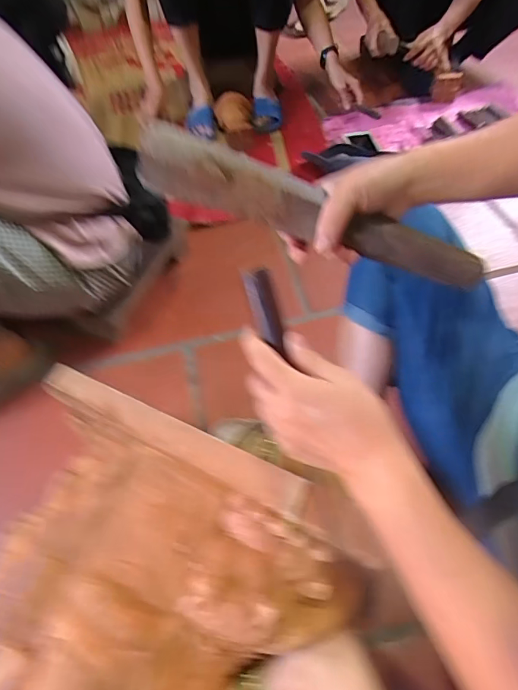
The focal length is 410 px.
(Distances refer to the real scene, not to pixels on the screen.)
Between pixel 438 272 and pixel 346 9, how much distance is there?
1861 millimetres

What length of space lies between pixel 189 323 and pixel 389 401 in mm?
414

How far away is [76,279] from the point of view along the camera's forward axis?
1.998ft

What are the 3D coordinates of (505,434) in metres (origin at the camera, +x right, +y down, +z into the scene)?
(0.225, 0.081, 0.374)

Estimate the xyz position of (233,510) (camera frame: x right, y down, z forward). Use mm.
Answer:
(-25, 162, 401)

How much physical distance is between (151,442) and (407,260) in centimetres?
31.5

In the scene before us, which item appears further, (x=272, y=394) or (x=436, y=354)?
(x=436, y=354)

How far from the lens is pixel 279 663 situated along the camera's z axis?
0.411m

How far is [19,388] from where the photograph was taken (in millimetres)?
724

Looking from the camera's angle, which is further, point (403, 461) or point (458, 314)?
point (458, 314)

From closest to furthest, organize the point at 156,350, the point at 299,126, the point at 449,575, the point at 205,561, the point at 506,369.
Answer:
the point at 449,575
the point at 205,561
the point at 506,369
the point at 156,350
the point at 299,126

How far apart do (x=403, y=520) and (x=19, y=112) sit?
611 millimetres

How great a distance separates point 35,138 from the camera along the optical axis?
0.525 metres

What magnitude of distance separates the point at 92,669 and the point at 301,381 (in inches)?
13.11

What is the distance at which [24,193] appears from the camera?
53.6cm

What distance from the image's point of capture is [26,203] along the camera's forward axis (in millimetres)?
542

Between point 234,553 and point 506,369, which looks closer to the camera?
point 234,553

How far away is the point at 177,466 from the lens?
1.381 feet

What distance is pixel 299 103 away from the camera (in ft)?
4.091

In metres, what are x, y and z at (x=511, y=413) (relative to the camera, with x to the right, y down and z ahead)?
(0.240, 0.065, 0.391)

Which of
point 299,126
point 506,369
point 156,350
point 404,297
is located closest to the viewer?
point 506,369

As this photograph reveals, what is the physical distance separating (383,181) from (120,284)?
0.472 m

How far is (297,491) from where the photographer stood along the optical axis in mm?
392
